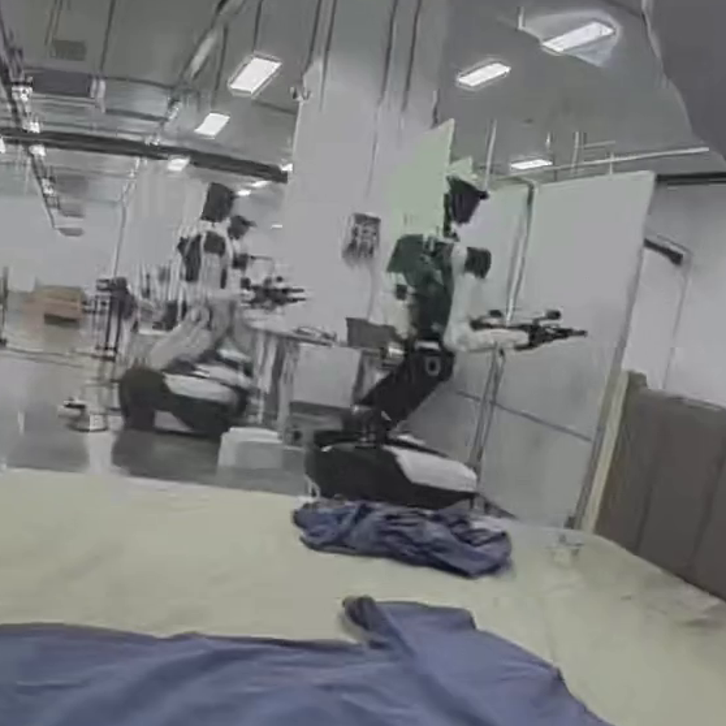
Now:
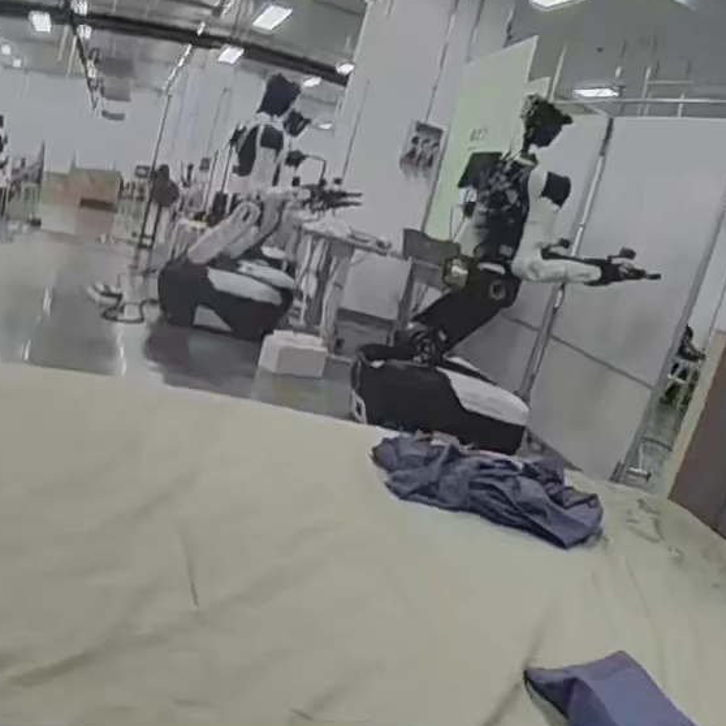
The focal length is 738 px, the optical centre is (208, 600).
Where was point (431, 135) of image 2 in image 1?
[369, 225]
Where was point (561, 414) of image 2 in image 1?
[509, 477]
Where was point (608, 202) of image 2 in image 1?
[536, 269]
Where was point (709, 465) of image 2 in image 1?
[626, 495]
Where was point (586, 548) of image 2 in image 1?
[492, 577]
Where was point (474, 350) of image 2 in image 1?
[420, 426]
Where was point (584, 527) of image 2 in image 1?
[492, 560]
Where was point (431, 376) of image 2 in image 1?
[377, 454]
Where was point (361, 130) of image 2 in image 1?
[300, 226]
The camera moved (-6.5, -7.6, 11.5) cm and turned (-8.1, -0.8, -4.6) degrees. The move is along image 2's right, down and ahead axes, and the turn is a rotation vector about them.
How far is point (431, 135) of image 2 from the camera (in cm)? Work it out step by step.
Same point in image 1: (369, 225)
Lens distortion: too large to triangulate
Depth ≈ 520.9 cm
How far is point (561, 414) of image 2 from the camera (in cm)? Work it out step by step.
Same point in image 1: (509, 477)
Lens distortion: too large to triangulate
Depth ≈ 328.3 cm
